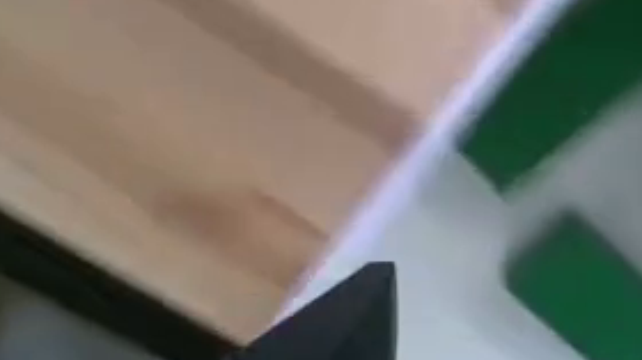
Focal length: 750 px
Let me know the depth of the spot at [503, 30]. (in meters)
About 0.178 meters from the camera.
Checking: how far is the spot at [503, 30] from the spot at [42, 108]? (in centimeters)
Approximately 12.6 centimeters.
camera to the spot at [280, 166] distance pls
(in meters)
0.211 meters.
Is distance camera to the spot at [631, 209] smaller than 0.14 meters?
Nope
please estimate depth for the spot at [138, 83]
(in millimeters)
The spot at [138, 83] sits about 210 millimeters away.
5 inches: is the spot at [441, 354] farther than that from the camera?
Yep
